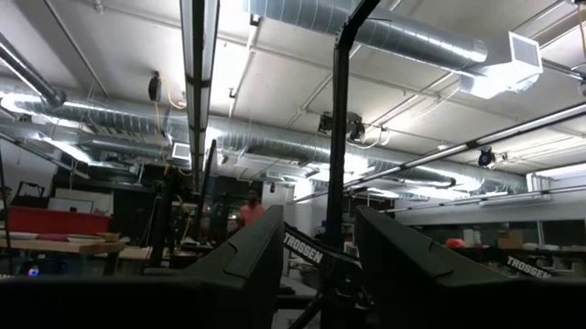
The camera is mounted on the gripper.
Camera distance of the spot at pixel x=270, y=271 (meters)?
0.080
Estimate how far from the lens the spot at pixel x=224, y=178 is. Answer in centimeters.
533.5
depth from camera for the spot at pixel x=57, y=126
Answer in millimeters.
3881
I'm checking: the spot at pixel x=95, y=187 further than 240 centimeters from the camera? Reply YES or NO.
YES.
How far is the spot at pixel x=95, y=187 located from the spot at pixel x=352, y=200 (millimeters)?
4488
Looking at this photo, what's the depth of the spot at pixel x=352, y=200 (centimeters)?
540.0
